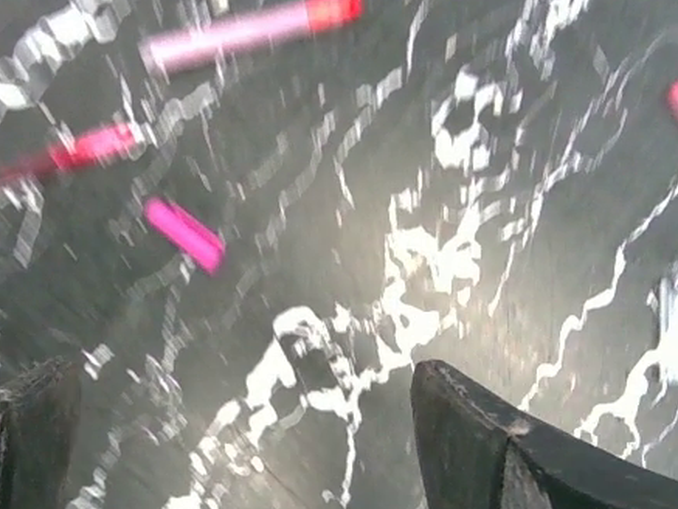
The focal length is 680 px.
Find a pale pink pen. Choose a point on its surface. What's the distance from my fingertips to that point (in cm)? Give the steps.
Where the fingertips would meet: at (243, 373), depth: about 14.9 cm
Pale pink pen: at (179, 50), depth: about 31.9 cm
Forward = object depth - fingertip depth = 31.9 - 14.9 = 17.0 cm
Right of the fingertips: about -3.9 cm
Down from the fingertips: about -13.3 cm
Total distance = sqrt(forward^2 + right^2 + down^2) = sqrt(17.0^2 + (-3.9)^2 + (-13.3)^2) = 21.9 cm
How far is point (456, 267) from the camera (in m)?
0.306
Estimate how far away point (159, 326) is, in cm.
32.0
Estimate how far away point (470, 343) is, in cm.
30.4
